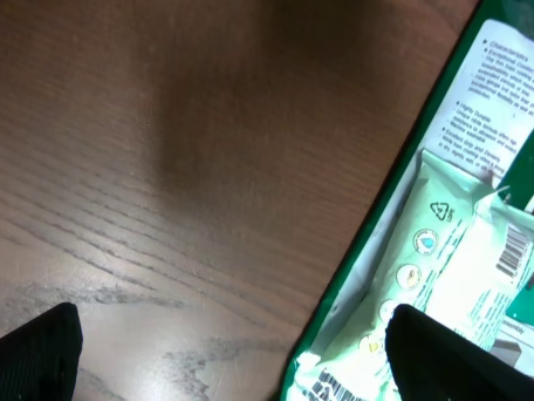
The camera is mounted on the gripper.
Where, right or left, would the pale green wipes pack be in a top-bottom flipped copy of the picture?
A. right B. left
A
If pixel rows were numbered from the bottom of the photo upward, which of the green package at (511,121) or the pale green wipes pack would sit on a lower-numbered row?
A. the pale green wipes pack B. the green package
A
To bring the green package to the middle of the view, should the image content be dragged left or right?
A. right B. left
B
